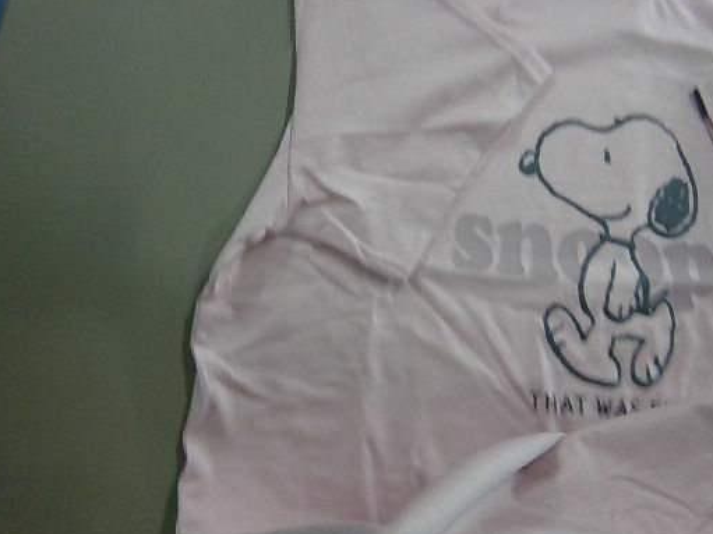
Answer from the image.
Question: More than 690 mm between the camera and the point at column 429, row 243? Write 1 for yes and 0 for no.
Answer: 0

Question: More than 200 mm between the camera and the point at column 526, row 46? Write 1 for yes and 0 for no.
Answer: 1

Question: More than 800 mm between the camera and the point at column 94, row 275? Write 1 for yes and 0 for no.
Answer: 0

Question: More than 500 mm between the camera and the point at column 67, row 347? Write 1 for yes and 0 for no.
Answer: 0

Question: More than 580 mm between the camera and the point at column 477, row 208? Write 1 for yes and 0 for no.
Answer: 0

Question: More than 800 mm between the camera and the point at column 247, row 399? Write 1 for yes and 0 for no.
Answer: 0

